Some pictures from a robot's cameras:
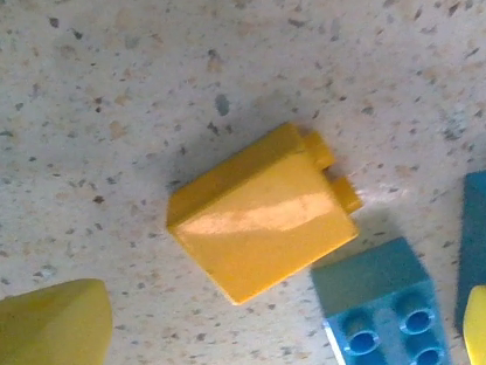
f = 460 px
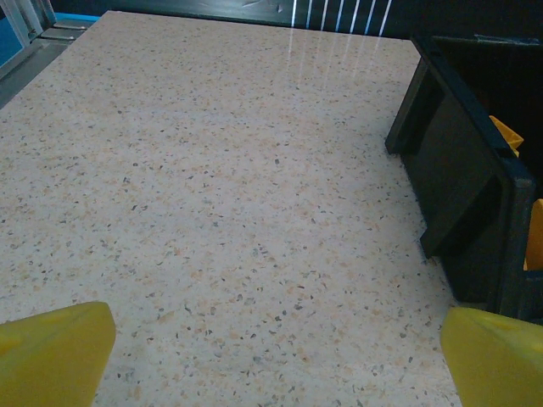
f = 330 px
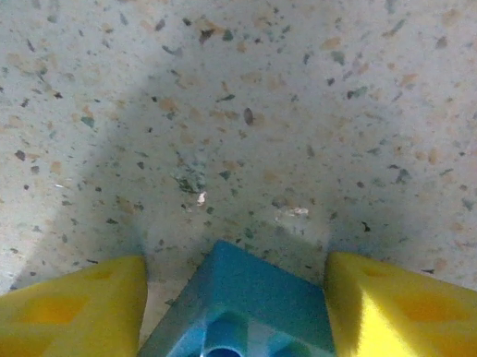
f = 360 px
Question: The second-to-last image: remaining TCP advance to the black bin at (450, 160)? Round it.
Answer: It's 0.10 m.

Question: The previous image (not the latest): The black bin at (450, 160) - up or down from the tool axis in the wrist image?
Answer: Looks like up.

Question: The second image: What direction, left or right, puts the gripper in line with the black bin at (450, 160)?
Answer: Right, judging by the image.

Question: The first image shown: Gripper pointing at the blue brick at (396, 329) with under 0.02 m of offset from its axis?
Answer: nope

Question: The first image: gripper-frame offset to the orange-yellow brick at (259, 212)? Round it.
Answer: 0.01 m left, 0.01 m up and 0.02 m forward in the gripper frame.

